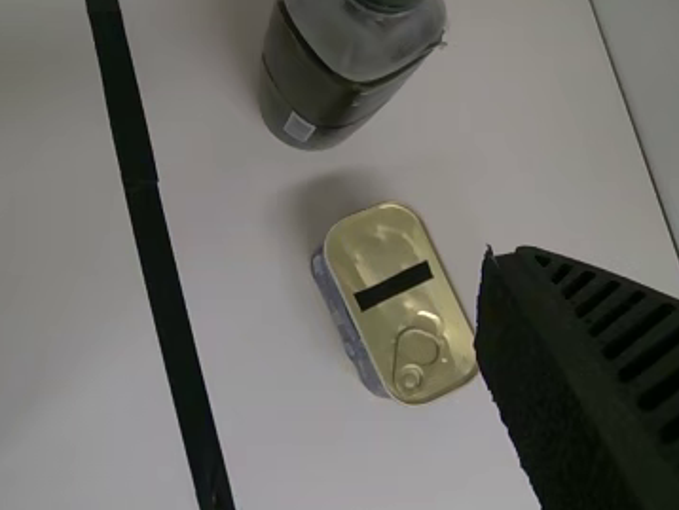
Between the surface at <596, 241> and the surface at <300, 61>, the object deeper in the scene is the surface at <596, 241>.
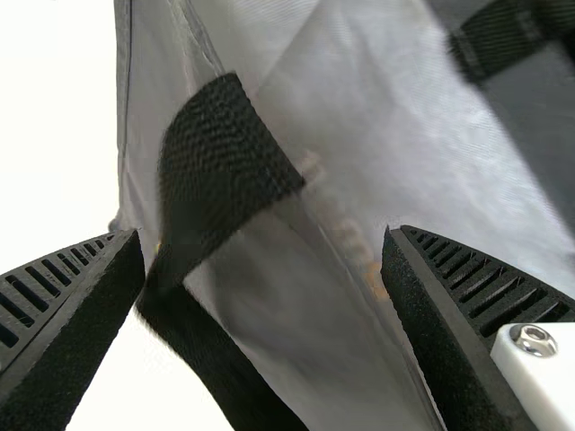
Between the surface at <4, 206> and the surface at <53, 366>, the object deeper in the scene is the surface at <4, 206>.
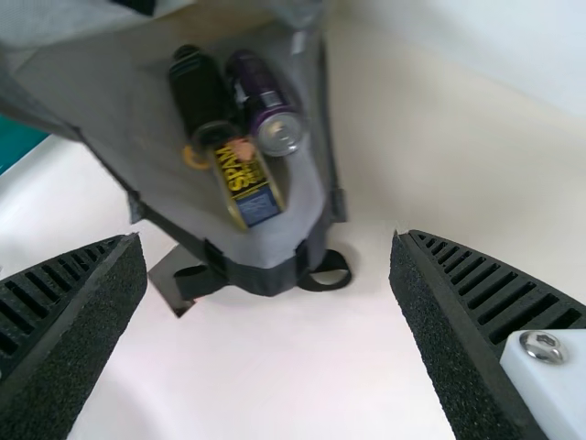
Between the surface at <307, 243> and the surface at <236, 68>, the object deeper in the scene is the surface at <236, 68>.
